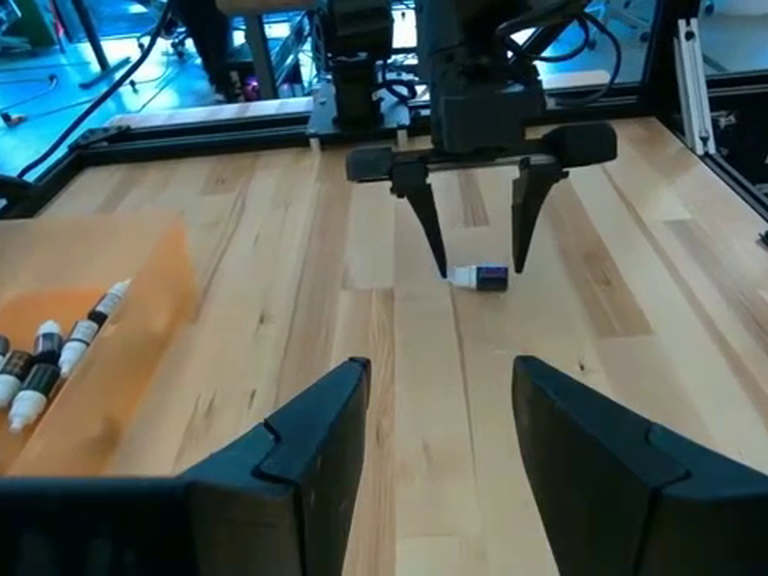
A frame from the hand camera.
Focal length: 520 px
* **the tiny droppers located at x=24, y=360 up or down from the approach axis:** down
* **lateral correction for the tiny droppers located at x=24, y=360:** left
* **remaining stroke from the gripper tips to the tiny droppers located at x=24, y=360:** 22.4 centimetres
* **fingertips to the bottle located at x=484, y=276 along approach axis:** 28.0 centimetres
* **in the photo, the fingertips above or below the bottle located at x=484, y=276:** below
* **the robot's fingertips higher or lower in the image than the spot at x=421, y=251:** lower
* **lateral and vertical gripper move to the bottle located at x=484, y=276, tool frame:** right: 5.6 centimetres, down: 6.7 centimetres
